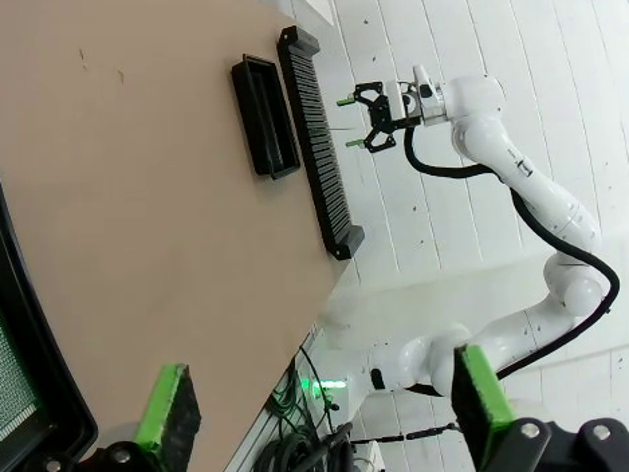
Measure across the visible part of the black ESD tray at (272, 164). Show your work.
Physical size ≈ 18.8 cm
Edges: (250, 56), (280, 176)
Size in pixels = √((280 - 250)² + (176 - 56)²) = 124 px
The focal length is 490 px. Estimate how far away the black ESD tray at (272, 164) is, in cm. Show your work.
Depth = focal length · physical size / size in pixels = 490 · 18.8 / 124 = 74.3 cm
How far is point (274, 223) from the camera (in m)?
0.724
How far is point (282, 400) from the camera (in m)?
0.936
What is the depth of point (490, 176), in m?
2.013
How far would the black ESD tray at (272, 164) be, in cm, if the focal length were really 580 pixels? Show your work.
Depth = focal length · physical size / size in pixels = 580 · 18.8 / 124 = 87.9 cm
